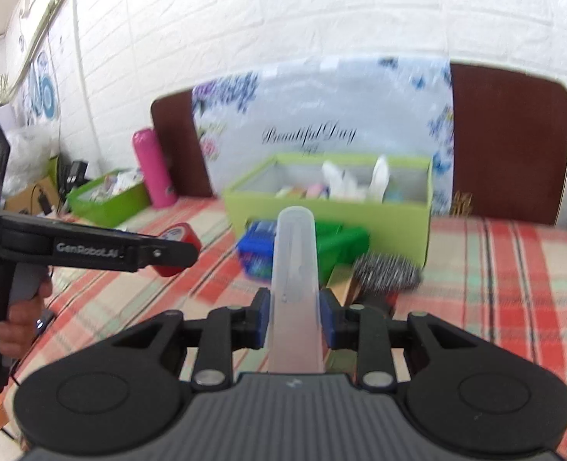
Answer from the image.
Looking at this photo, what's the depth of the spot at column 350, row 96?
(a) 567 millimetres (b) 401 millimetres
(b) 401 millimetres

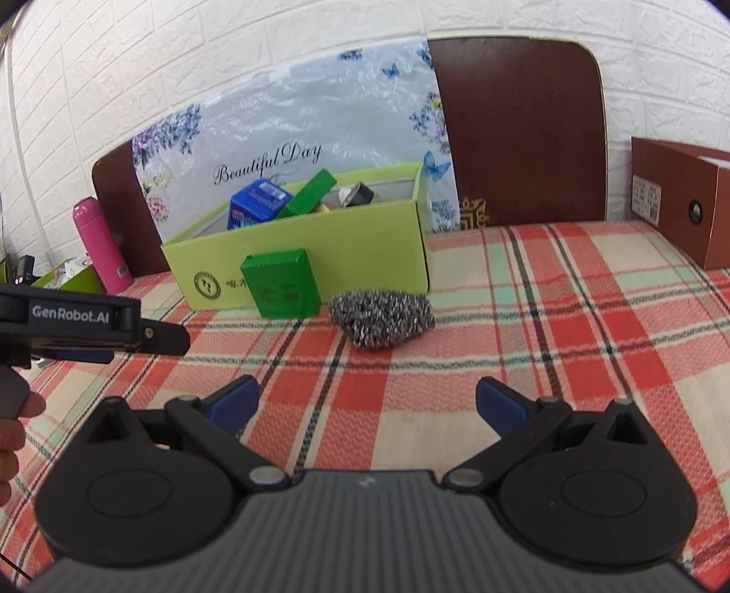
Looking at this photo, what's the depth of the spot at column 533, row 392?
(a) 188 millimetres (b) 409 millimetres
(a) 188 millimetres

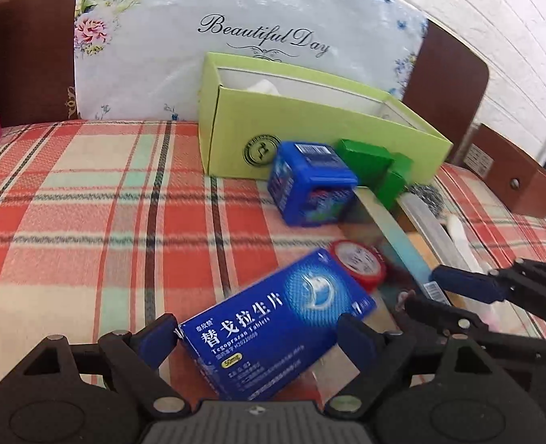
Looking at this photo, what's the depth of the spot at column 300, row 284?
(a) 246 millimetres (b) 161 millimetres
(b) 161 millimetres

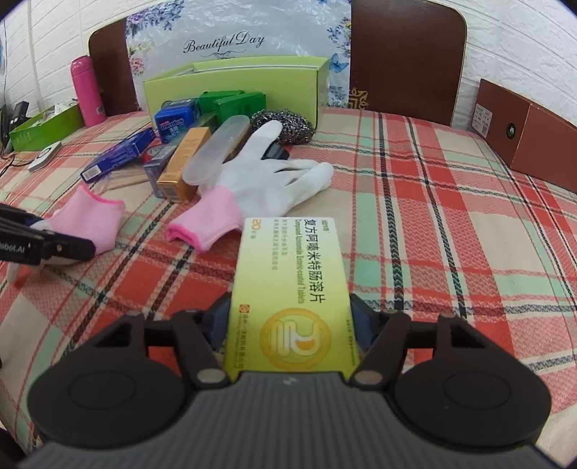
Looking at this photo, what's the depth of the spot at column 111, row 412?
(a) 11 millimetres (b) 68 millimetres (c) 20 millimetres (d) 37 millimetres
(d) 37 millimetres

